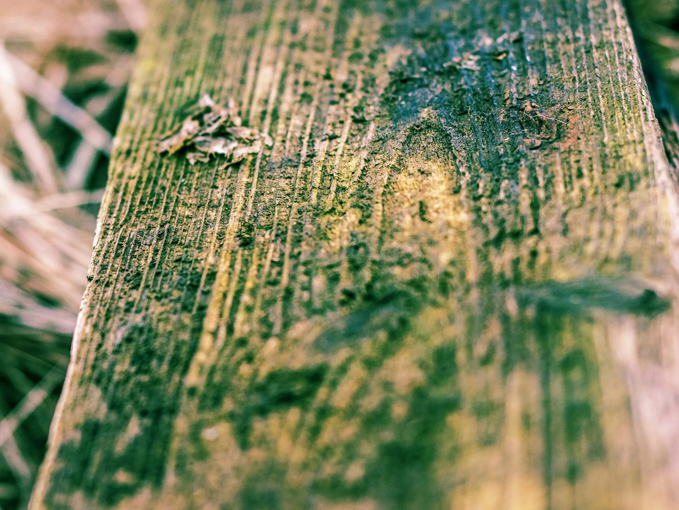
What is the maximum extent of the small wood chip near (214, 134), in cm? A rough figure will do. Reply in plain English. It's 3 cm long.
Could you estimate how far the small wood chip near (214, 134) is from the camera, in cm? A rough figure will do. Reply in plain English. It's about 19 cm away.
